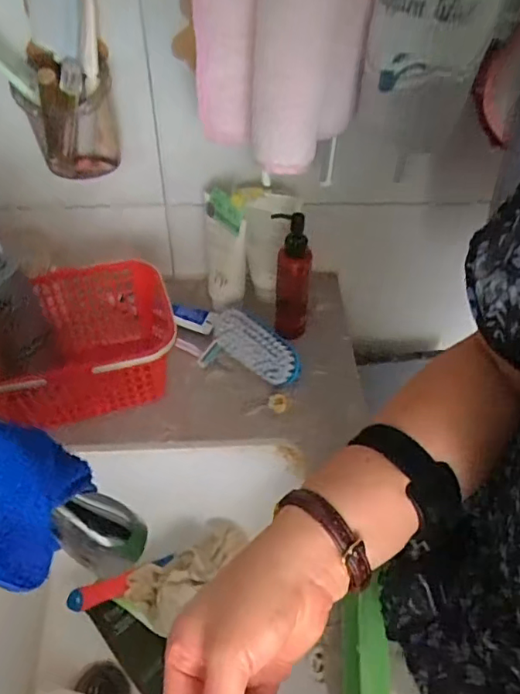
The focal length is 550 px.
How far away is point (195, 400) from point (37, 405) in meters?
0.181

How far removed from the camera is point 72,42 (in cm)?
50.6

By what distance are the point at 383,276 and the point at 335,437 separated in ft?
1.142

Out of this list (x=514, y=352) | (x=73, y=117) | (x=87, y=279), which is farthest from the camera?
(x=87, y=279)

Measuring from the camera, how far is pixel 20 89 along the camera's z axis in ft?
1.710

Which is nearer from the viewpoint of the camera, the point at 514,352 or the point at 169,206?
the point at 514,352

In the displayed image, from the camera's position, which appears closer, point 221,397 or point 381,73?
point 381,73

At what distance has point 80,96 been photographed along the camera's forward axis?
530mm

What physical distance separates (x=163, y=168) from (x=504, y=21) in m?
0.403

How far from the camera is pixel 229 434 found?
2.103 feet

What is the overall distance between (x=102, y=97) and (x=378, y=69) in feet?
0.935

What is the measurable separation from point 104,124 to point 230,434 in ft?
1.201

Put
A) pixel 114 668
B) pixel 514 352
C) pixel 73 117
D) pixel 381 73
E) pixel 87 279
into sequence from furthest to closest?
pixel 87 279 > pixel 114 668 > pixel 73 117 > pixel 381 73 > pixel 514 352

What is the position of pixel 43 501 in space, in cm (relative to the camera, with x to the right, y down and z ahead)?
(-13.2, 9.4, 33.4)

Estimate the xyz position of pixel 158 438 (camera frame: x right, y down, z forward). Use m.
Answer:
(-0.123, 0.110, 0.662)

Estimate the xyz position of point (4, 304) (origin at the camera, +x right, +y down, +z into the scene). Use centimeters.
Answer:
(-25.2, -4.2, 54.1)

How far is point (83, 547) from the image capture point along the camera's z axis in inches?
14.97

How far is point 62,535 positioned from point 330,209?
20.98 inches

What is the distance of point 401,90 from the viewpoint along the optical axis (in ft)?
1.532

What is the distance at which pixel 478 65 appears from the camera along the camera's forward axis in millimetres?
460

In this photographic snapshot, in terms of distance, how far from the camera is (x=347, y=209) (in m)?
0.737

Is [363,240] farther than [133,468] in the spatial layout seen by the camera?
Yes

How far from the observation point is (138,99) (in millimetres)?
601
